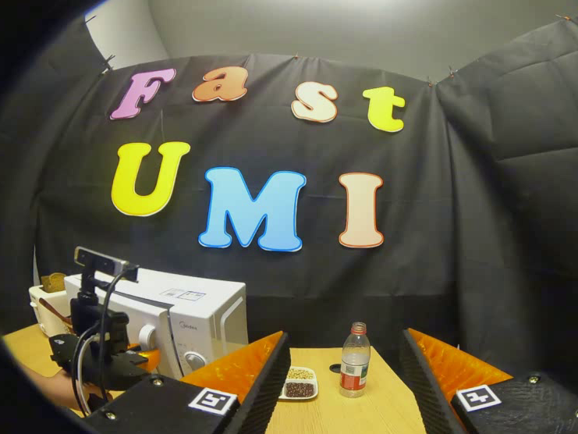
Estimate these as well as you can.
the microwave near (197, 314) depth (from camera) (centimetres) = 39.1
the bottle near (355, 361) range from camera (centimetres) = 42.5
the food tray near (299, 382) distance from viewpoint (centimetres) = 46.5
Euclidean the food tray near (299, 382)–the microwave near (197, 314) (centimetres) = 31.2
distance camera to pixel (175, 275) (centimetres) = 66.0
